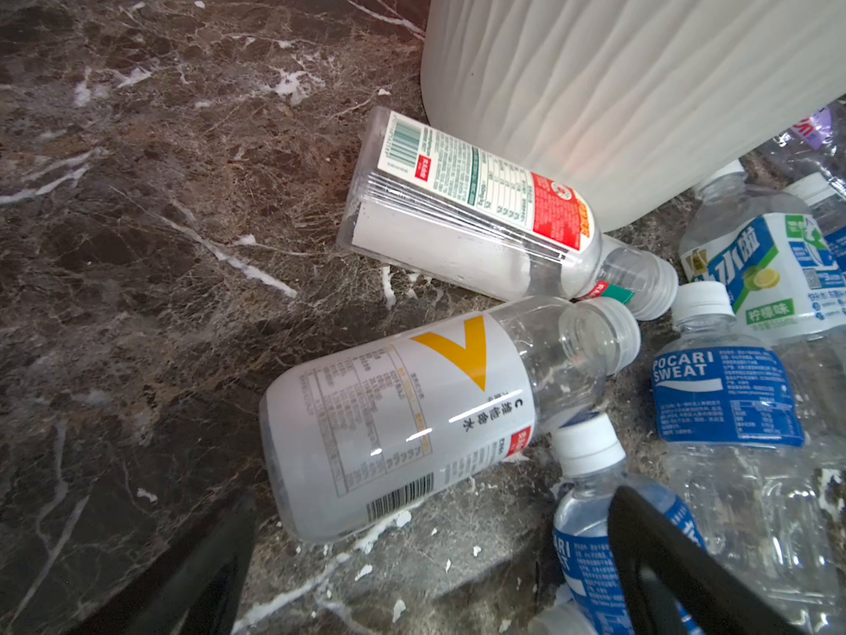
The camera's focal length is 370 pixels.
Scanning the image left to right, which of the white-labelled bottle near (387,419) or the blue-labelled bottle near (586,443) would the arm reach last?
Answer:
the blue-labelled bottle
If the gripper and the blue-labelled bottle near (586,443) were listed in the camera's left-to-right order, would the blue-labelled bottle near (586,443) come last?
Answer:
yes
